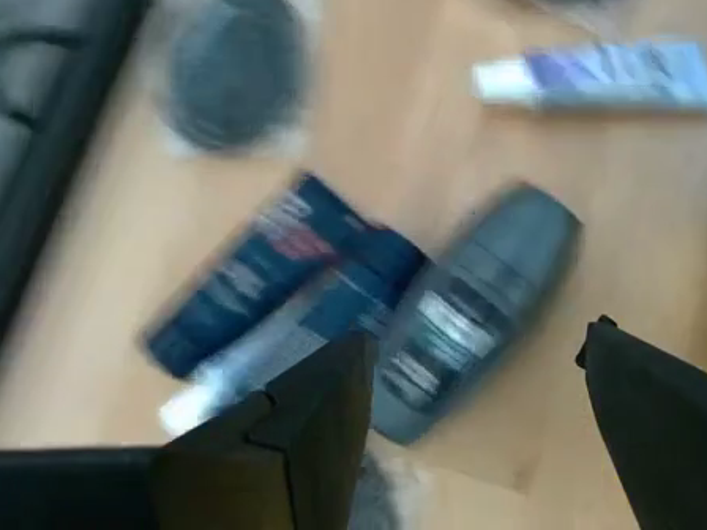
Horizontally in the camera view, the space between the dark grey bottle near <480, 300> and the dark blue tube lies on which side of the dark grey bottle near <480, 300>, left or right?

Left

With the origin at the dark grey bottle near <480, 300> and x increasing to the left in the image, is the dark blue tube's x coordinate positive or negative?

Positive

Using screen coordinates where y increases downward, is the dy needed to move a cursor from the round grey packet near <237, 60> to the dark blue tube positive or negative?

Positive

